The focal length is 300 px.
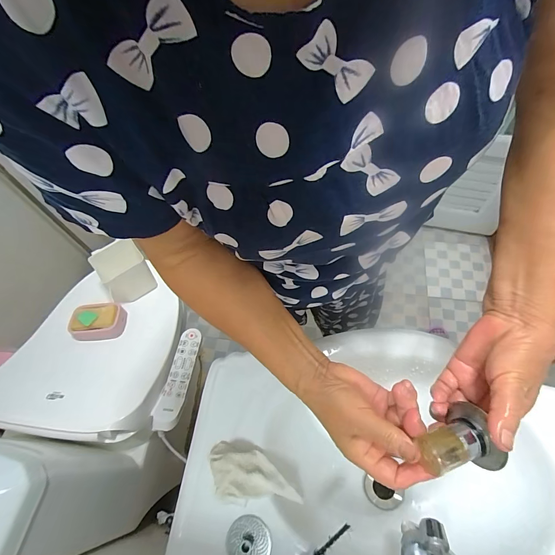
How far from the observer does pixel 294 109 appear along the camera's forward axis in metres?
0.200

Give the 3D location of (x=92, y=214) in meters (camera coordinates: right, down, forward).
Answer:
(-0.132, -0.044, 0.222)

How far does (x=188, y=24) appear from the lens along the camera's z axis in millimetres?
163

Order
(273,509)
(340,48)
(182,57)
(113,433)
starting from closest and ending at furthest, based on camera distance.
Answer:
(182,57) → (340,48) → (273,509) → (113,433)

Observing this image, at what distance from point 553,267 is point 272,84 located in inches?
10.68

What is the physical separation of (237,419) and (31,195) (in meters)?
1.142

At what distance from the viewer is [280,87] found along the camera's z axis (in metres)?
0.194

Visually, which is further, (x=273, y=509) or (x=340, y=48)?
(x=273, y=509)

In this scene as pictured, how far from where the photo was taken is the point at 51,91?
161 mm

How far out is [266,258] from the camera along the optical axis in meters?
0.269

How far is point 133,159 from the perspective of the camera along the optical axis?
7.82 inches

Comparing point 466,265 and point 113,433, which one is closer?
point 113,433

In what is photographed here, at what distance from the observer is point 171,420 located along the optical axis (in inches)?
25.88

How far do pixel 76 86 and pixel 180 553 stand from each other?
0.484 meters

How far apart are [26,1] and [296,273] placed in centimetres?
26.5

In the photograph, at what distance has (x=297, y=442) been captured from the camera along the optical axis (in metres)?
0.455

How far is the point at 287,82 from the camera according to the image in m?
0.194

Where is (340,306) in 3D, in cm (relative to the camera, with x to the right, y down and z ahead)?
(11.6, 5.7, 55.4)

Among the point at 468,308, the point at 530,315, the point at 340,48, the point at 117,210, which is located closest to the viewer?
the point at 340,48

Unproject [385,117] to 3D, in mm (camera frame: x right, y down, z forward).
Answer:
(72, -105, 209)

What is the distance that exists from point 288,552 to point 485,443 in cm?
27.9

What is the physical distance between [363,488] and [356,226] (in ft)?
1.407

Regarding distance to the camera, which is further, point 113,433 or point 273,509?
point 113,433
